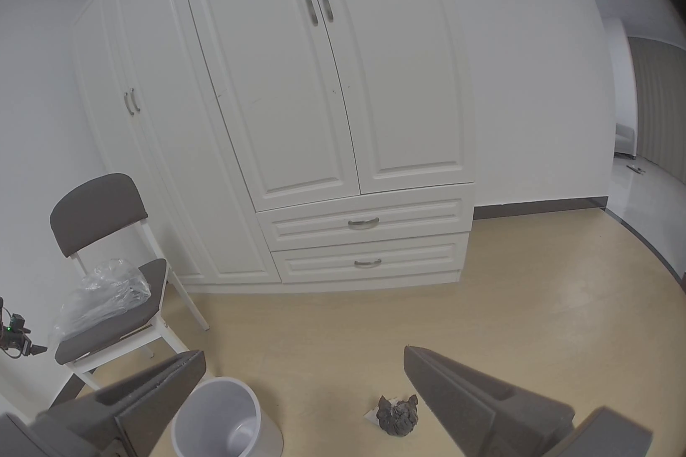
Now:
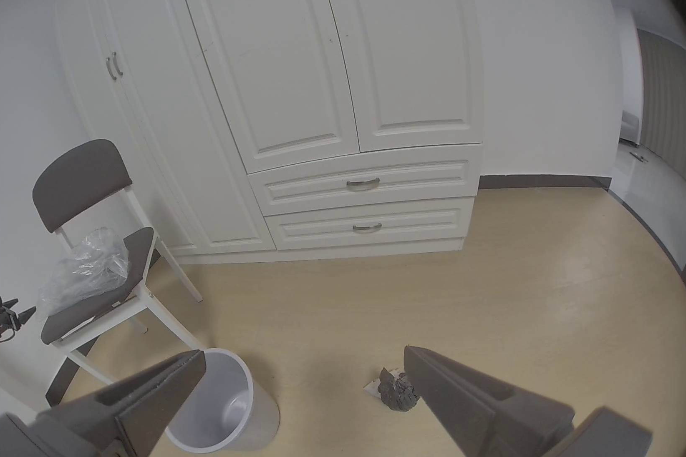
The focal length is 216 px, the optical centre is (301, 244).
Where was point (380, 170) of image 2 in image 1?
[379, 210]
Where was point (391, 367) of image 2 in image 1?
[389, 396]
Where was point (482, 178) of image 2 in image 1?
[477, 210]
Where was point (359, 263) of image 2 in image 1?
[361, 296]
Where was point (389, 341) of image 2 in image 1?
[388, 371]
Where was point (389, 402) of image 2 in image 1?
[387, 427]
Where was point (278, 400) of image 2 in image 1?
[282, 426]
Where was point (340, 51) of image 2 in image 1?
[342, 102]
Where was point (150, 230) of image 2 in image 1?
[163, 262]
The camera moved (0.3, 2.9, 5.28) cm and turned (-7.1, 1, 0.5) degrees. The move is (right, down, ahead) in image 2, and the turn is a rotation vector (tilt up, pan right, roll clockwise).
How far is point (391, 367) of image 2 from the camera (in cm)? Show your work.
Same point in image 1: (389, 396)
Lens distortion: too large to triangulate
Depth by eye ≈ 53.0 cm
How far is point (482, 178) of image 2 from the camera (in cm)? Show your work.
Same point in image 1: (477, 210)
Lens distortion: too large to triangulate
Depth by eye ≈ 103.9 cm
